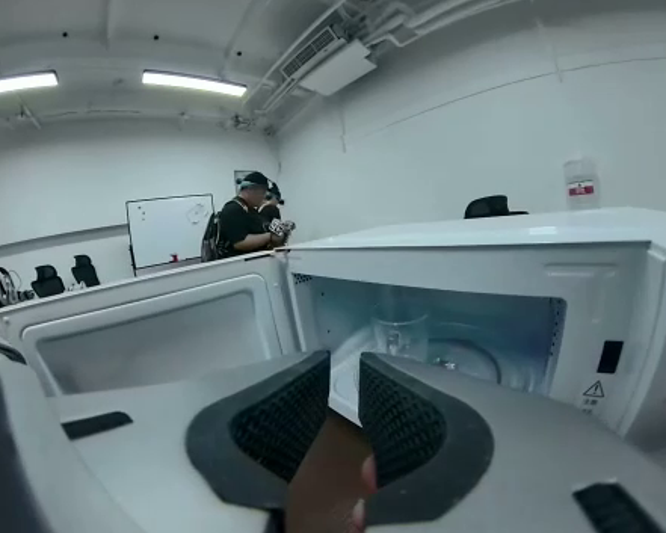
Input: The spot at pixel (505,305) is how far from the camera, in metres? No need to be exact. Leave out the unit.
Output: 0.3
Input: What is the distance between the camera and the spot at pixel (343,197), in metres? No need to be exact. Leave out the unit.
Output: 3.1
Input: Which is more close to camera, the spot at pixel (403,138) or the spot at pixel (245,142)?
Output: spot at pixel (403,138)
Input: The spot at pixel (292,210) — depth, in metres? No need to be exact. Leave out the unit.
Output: 4.1
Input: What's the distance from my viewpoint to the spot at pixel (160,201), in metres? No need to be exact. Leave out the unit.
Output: 2.7
